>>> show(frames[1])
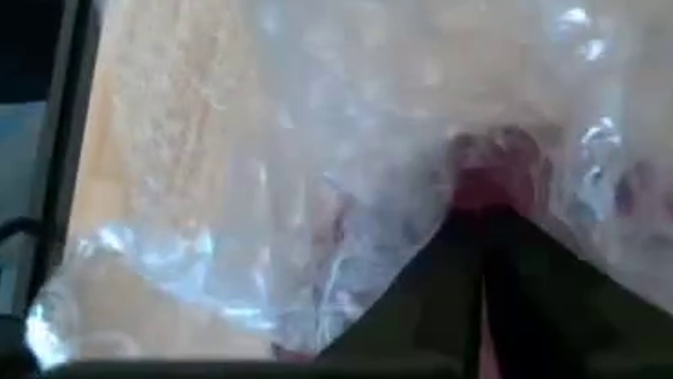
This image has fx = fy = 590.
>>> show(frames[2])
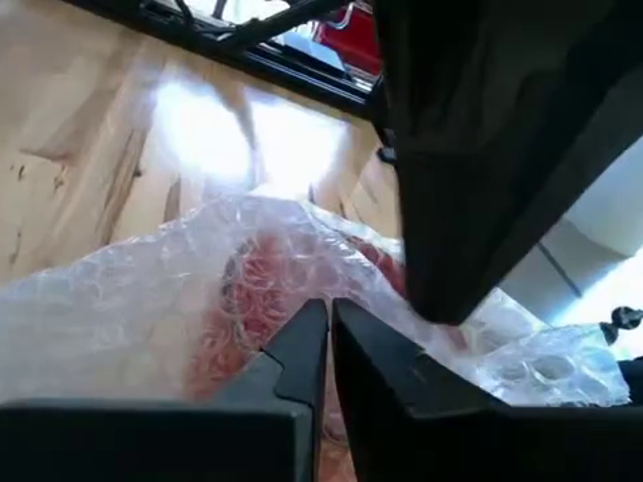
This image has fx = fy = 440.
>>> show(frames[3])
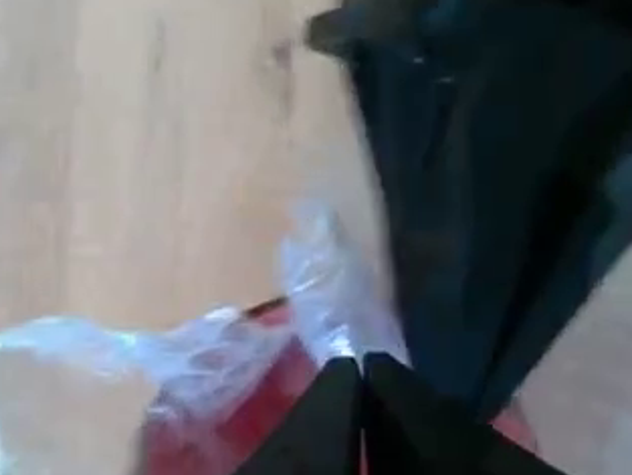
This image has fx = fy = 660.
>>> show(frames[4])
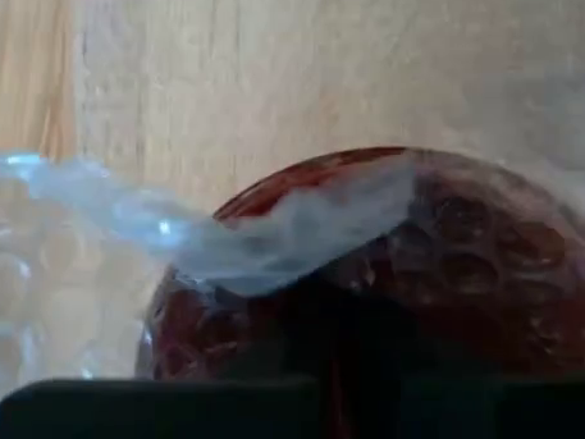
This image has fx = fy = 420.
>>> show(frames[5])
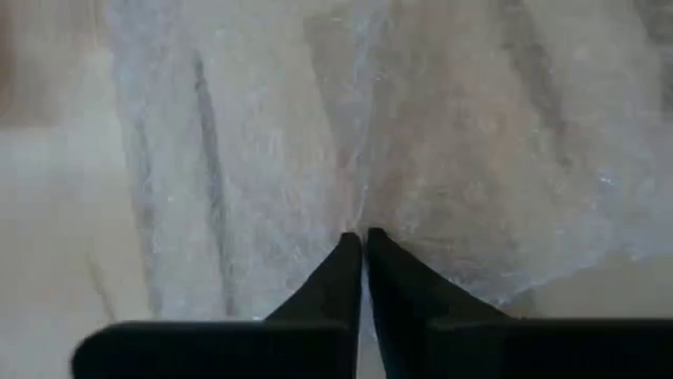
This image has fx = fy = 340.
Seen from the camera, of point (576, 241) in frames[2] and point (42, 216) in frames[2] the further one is point (576, 241) in frames[2].
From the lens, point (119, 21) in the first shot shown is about 25cm away.
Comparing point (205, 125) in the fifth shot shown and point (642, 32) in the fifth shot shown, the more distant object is point (205, 125) in the fifth shot shown.
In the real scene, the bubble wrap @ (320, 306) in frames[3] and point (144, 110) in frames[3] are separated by 11cm, point to point.
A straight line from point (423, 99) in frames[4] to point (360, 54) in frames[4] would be 3cm long.
